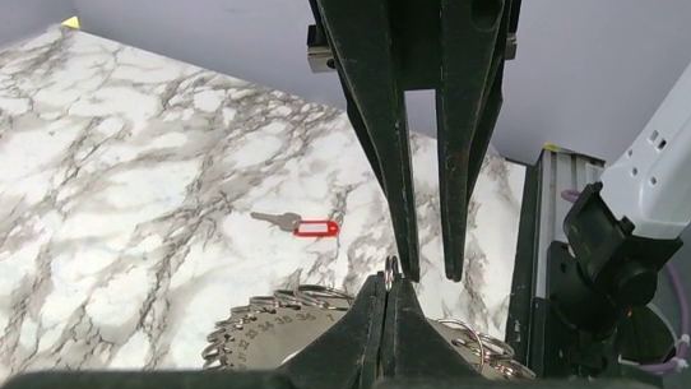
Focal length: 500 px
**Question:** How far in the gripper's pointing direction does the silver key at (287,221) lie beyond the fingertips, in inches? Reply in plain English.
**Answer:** The fingertips would come level with the silver key at (287,221) after a forward move of 10 in.

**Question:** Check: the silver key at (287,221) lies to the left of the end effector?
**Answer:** Yes

